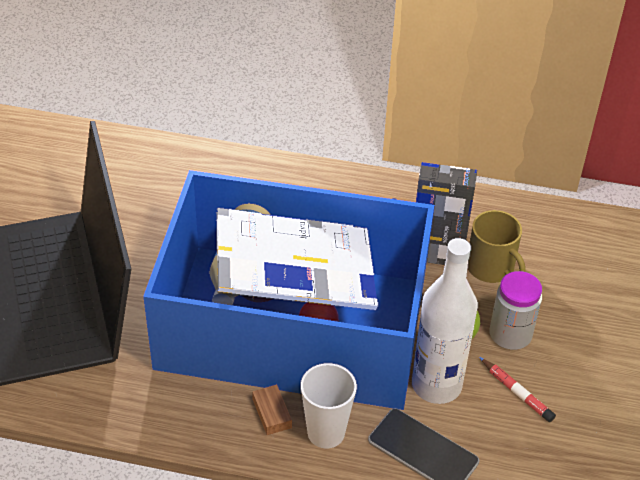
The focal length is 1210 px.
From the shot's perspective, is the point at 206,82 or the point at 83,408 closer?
the point at 83,408

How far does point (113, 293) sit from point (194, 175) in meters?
0.225

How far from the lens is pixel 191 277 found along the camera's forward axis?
1937 millimetres

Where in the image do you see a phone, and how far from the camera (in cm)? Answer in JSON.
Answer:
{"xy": [422, 448], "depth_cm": 172.2}

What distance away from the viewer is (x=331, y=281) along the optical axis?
5.747 ft

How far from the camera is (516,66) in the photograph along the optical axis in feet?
10.324

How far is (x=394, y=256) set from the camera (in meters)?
1.913

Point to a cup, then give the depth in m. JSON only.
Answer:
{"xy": [327, 392], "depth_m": 1.724}

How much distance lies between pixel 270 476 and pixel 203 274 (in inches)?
15.32

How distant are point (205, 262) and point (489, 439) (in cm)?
54.2

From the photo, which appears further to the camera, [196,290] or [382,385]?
[196,290]

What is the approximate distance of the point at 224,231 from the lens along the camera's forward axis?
1.768 m

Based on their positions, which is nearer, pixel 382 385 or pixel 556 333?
pixel 382 385

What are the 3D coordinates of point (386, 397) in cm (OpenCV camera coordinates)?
(9.7, 22.9, 176.1)

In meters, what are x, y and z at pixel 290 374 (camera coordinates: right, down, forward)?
(-0.043, 0.196, 1.762)

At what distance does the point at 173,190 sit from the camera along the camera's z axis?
6.806ft

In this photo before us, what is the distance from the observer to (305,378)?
5.492 ft

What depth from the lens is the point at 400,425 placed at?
174.8 centimetres

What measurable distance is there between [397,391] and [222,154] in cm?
61.0
